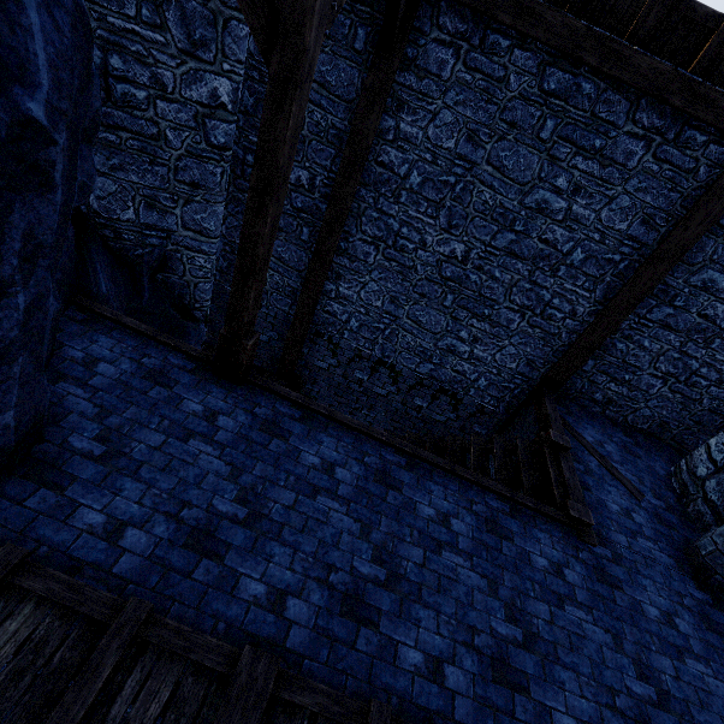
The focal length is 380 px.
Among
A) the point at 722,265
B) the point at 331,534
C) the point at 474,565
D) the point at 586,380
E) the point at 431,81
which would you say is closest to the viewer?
the point at 331,534

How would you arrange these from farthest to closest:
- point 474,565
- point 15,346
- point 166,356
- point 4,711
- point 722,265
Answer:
point 722,265, point 166,356, point 474,565, point 15,346, point 4,711

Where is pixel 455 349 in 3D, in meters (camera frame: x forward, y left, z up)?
(7.90, -1.91, 0.25)

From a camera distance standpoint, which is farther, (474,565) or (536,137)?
(536,137)

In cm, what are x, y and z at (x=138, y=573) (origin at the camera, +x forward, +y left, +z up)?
(308, 179, -170)

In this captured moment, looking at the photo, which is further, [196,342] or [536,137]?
[196,342]

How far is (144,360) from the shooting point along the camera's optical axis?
4746 mm

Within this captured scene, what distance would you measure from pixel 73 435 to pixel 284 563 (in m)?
2.38

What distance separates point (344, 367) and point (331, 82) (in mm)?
5245

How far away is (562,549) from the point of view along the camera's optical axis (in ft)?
15.9

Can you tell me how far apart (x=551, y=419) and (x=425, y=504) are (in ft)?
11.9

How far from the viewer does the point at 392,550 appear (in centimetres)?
401

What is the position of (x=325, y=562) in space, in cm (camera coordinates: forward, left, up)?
(367, 35, -192)

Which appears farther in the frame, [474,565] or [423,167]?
[423,167]

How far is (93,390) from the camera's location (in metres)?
4.18

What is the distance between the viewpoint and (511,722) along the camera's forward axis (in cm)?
321

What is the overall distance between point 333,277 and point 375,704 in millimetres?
6428

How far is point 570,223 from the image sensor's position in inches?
245

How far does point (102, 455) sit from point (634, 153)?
7.73 metres

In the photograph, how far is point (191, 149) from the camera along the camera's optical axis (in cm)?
547

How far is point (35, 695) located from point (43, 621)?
43cm

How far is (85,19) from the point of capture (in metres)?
3.05

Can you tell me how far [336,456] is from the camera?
184 inches
